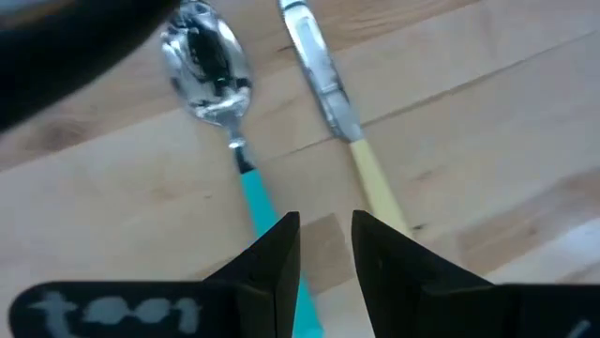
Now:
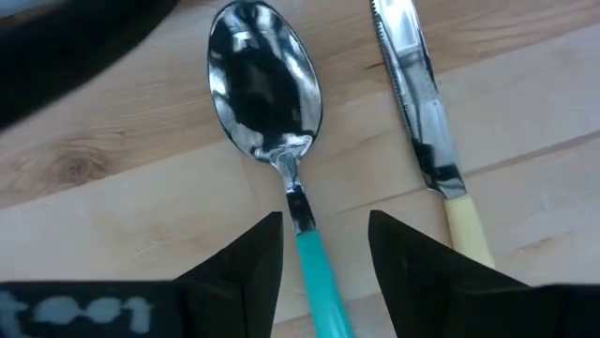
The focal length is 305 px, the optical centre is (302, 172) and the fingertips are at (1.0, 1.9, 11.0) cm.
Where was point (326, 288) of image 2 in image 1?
[267, 214]
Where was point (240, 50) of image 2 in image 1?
[187, 38]
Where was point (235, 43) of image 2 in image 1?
[183, 33]
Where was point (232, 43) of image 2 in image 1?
[181, 34]
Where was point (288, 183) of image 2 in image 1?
[232, 138]
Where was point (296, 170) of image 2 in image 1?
[238, 128]
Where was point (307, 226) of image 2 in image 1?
[248, 167]
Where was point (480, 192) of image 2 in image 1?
[375, 138]
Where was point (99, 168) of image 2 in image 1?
[75, 136]
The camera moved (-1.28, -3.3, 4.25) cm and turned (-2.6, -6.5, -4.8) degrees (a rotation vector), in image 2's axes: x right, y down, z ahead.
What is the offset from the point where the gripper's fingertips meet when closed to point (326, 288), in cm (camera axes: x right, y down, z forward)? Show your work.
In image 1: (267, 214)
Lens distortion: small
Corrected for the turn = (267, 214) rotated by (2.6, 6.5, 4.8) degrees = (299, 198)
Parallax in y = 198 - 288 = -90 px
Pixels from centre = 198 - 172 = 26 px
Depth = (focal length · move down - pixels from centre · move ahead) / parallax = (305 · (-3.3) - 26 · 4.25) / (-90) = (-1006.5 - 110.5) / (-90) = -1117 / (-90) = 12.4 cm
Right of the camera = (x - centre x) · depth / focal length = (326 - 302) · 12.4 / 305 = 1.0 cm
Down from the camera = (y - centre y) · depth / focal length = (288 - 172) · 12.4 / 305 = 4.7 cm
Offset = (right, down, depth) - fingertips = (1.0, 4.7, 12.4) - (1.0, 1.9, 11.0) = (0.0, 2.8, 1.4) cm
If I closed now, would that point be between the fingertips? no
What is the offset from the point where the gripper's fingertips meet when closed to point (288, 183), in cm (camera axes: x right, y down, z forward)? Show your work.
In image 1: (232, 138)
Lens distortion: small
Corrected for the turn = (232, 138) rotated by (2.6, 6.5, 4.8) degrees = (271, 120)
Parallax in y = 120 - 183 = -63 px
Pixels from centre = 120 - 172 = -52 px
Depth = (focal length · move down - pixels from centre · move ahead) / parallax = (305 · (-3.3) - (-52) · 4.25) / (-63) = (-1006.5 - (-221)) / (-63) = -785.5 / (-63) = 12.5 cm
Right of the camera = (x - centre x) · depth / focal length = (288 - 302) · 12.5 / 305 = -0.6 cm
Down from the camera = (y - centre y) · depth / focal length = (183 - 172) · 12.5 / 305 = 0.5 cm
Offset = (right, down, depth) - fingertips = (-0.6, 0.5, 12.5) - (1.0, 1.9, 11.0) = (-1.6, -1.4, 1.5) cm
If I closed now, would that point be between the fingertips? no
